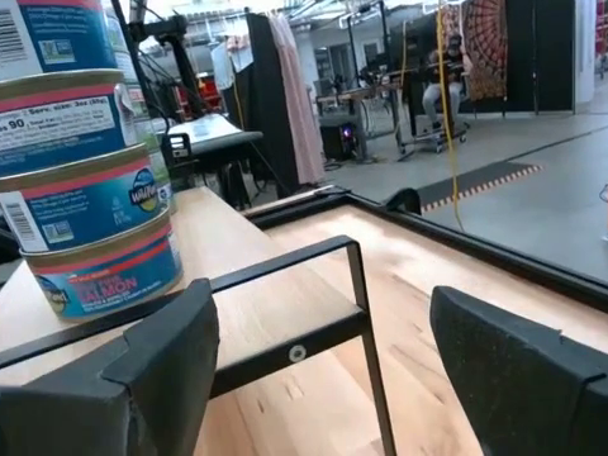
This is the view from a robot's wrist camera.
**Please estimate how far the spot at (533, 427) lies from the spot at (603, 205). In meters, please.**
3.2 m

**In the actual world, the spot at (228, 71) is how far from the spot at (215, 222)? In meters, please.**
5.6 m

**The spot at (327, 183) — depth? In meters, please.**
4.6 m

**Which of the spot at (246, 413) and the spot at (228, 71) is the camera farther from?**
The spot at (228, 71)

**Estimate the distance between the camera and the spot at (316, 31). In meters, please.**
5.5 m

